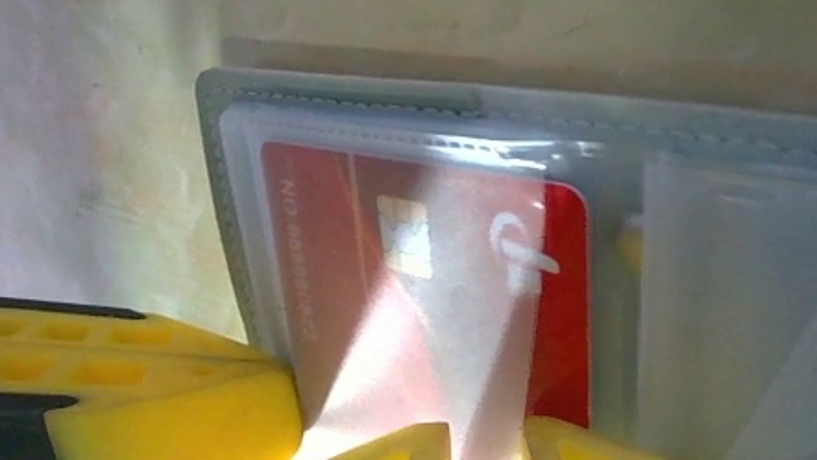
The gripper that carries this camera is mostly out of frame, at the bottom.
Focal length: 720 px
How distant is the red credit card from the gripper fingertips? Reply in plain English.
Looks like 2.4 cm.

